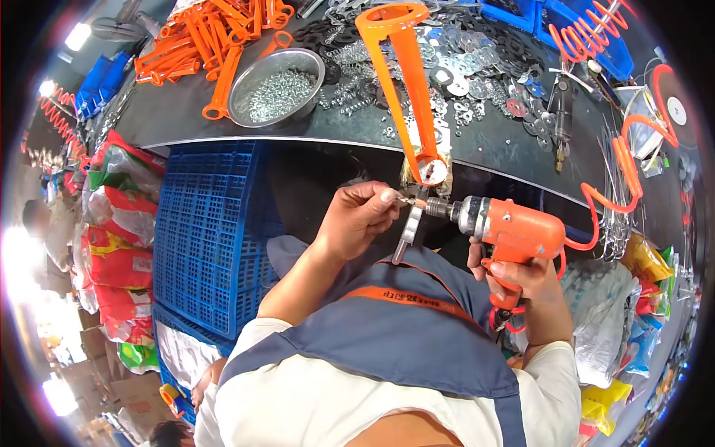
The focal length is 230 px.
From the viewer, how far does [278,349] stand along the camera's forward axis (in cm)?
21.1

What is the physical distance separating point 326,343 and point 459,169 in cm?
86.6

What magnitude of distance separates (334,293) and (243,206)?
37.0cm

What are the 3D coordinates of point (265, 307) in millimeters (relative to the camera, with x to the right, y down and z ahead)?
(-157, 126, 344)

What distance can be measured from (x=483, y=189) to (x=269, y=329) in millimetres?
910

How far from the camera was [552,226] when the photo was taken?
14.5 cm

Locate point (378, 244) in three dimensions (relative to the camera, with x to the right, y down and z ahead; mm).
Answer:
(41, 27, 516)

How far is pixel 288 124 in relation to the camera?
0.364m

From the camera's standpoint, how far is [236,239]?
57.6 cm

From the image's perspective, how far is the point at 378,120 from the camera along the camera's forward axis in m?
0.371

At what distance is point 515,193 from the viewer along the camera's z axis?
0.665 m

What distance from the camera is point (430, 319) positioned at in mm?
272

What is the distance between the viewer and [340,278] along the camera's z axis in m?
0.433

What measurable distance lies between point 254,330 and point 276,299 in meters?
0.071

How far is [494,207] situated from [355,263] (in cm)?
32.4

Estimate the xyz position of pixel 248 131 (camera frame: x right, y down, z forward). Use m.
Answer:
(-0.218, -0.198, 0.379)

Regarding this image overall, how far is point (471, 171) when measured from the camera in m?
0.853

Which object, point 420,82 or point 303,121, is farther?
point 303,121

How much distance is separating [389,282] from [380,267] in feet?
0.202
